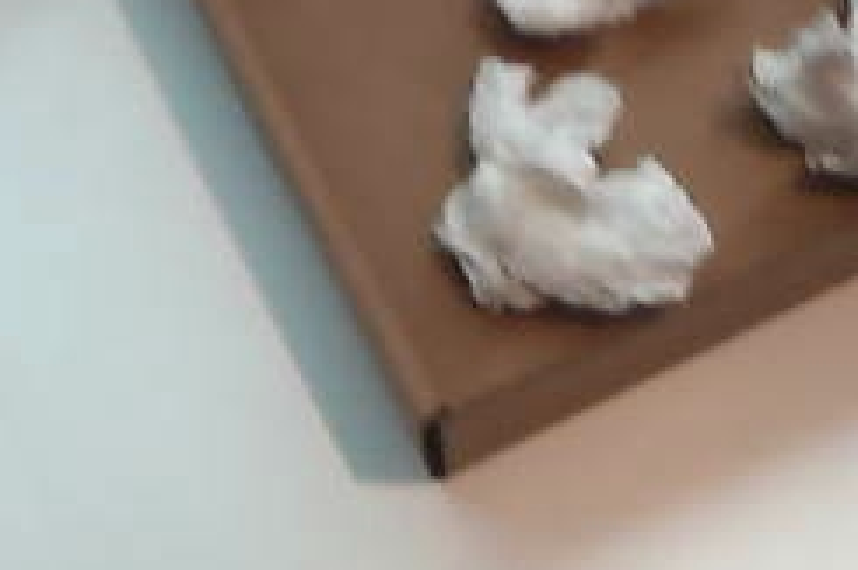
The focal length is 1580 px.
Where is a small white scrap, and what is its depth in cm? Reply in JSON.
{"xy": [544, 225], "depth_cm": 35.0}
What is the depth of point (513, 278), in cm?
36.0
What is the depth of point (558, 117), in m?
0.372
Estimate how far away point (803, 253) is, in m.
0.310
